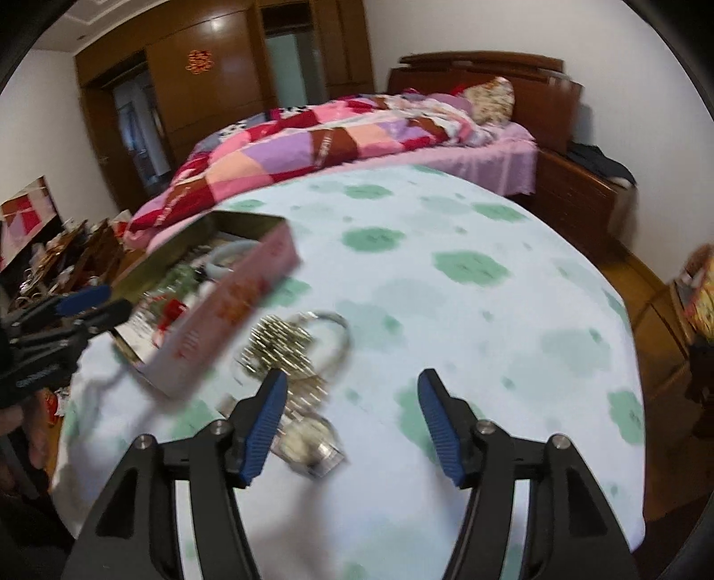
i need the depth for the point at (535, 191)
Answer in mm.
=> 1175 mm
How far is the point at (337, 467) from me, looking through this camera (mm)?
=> 134 mm
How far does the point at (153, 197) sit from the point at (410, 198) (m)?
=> 4.183 m
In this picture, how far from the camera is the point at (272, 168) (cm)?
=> 83.5 cm
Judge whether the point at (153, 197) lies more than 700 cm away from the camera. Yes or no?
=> No
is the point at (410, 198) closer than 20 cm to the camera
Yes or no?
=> No
